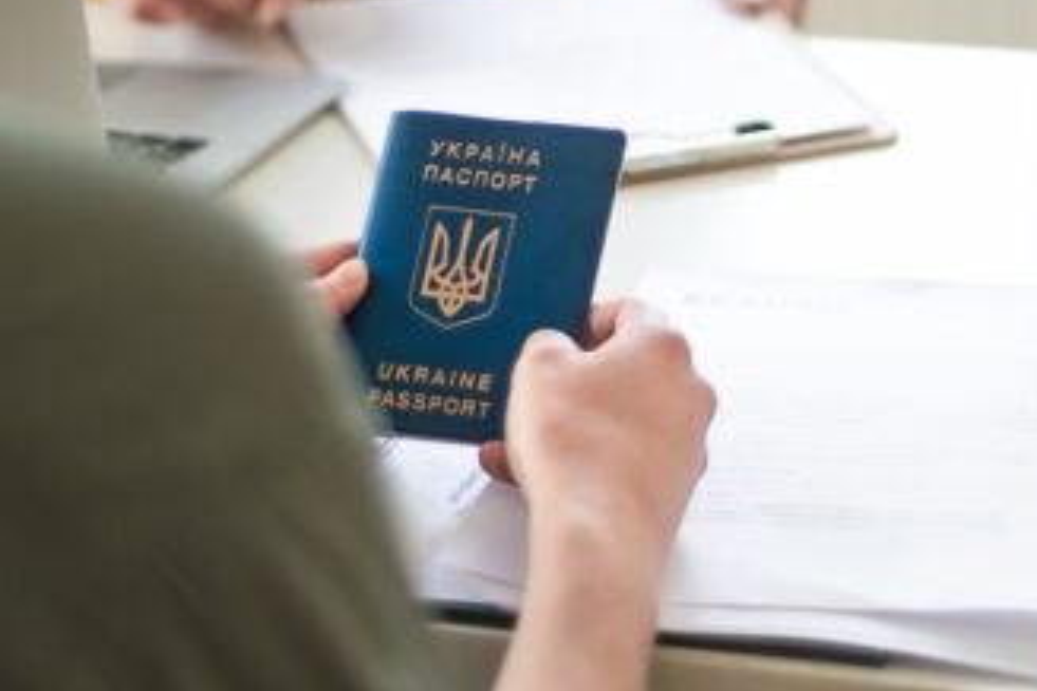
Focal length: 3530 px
estimated depth of the ukraine passport cover at 477,261: 130 cm
foreground pick, the spot at 724,337 vs the spot at 607,568: The spot at 607,568
distance between the spot at 689,204 and the ukraine passport cover at 477,261: 20 cm
depth of the spot at 569,312: 129 cm
